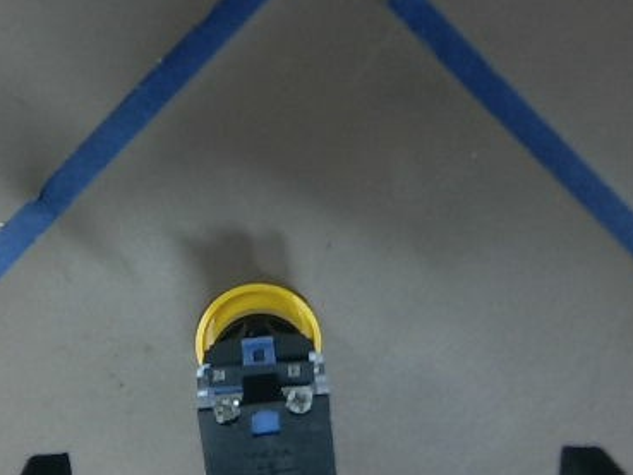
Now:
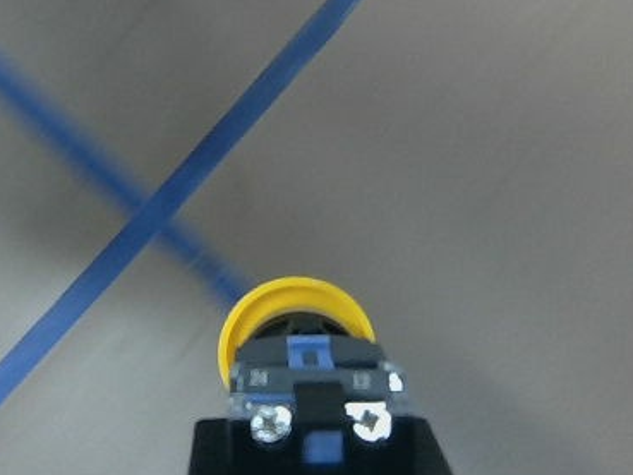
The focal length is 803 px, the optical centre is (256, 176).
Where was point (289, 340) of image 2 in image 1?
moved
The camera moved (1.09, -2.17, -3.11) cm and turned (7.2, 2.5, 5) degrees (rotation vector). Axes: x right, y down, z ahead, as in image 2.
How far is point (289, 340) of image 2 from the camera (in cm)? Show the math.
Match in image 1: it moved, so can't triangulate
Depth ≈ 16.3 cm
